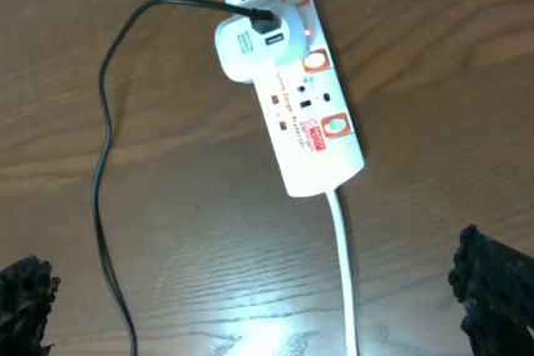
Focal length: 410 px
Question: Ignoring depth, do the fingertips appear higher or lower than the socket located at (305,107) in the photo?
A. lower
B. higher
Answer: A

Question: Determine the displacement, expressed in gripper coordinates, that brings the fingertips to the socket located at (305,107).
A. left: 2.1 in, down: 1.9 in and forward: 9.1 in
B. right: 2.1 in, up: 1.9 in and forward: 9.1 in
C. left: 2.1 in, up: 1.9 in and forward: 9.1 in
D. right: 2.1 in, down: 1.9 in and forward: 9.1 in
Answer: D

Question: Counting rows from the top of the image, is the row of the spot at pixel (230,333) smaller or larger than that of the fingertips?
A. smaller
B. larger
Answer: B

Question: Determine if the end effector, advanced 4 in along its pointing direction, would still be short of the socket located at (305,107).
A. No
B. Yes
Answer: B

